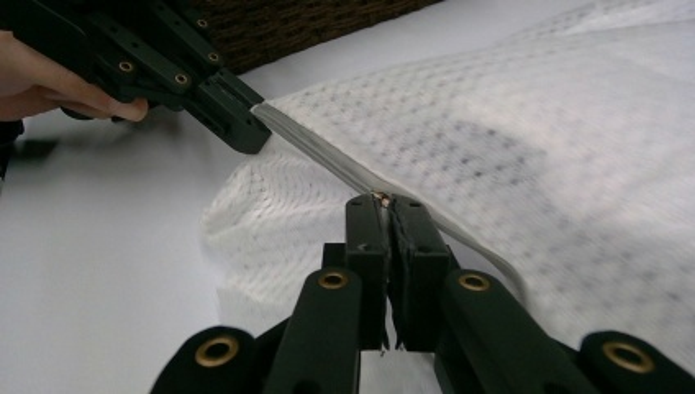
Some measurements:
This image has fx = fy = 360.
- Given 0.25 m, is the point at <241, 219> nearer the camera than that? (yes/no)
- yes
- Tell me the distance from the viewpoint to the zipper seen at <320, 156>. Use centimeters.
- 16.9 cm
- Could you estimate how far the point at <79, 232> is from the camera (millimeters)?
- 209 mm
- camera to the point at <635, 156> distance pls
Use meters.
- 0.171 m
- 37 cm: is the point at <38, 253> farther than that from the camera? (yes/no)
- no
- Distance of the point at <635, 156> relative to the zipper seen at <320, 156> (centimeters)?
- 15.2 cm
